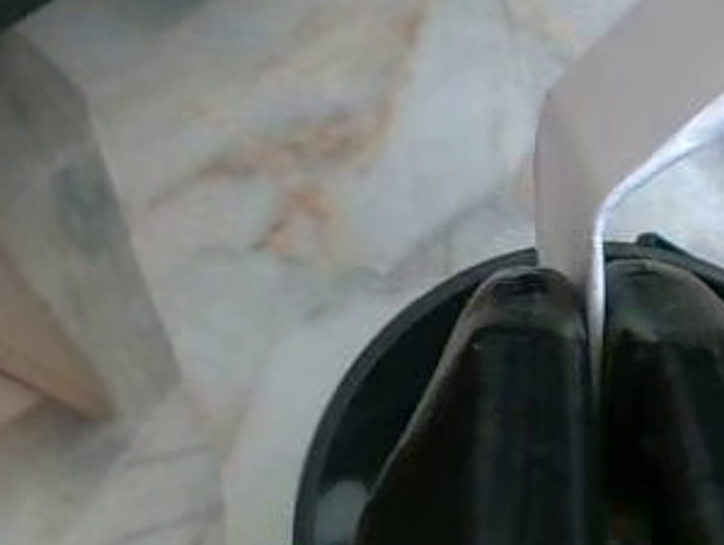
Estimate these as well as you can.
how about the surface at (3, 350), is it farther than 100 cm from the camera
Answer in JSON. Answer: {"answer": false}
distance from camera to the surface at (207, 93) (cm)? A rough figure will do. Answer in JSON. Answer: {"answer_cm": 88}
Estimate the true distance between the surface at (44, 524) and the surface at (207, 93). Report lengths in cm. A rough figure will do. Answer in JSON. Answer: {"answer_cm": 37}
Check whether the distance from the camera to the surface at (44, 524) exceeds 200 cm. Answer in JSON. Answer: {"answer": false}
